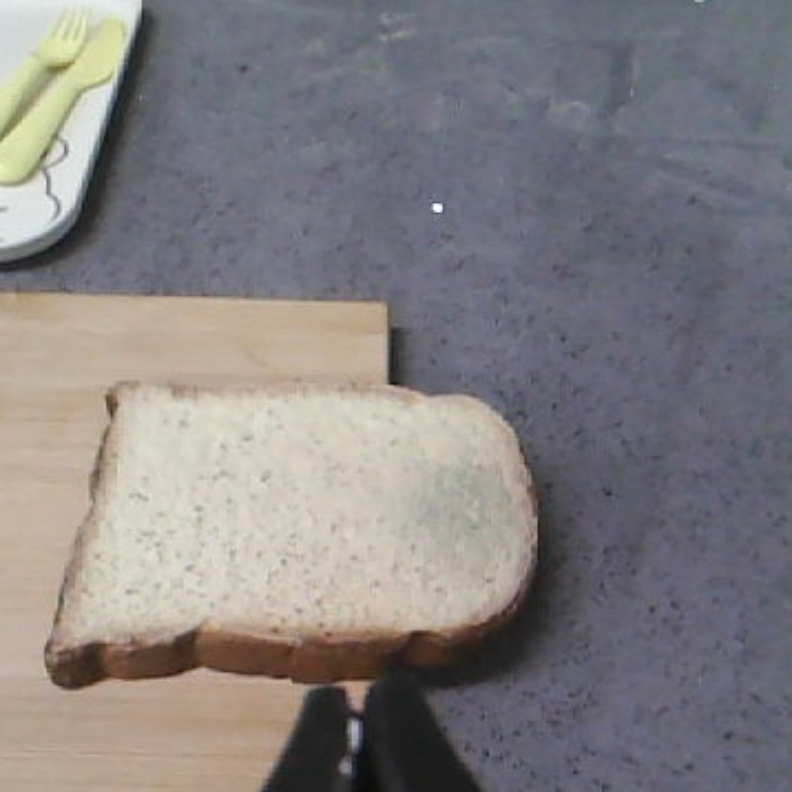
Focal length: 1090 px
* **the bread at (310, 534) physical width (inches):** 5.3
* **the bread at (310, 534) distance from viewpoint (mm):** 323
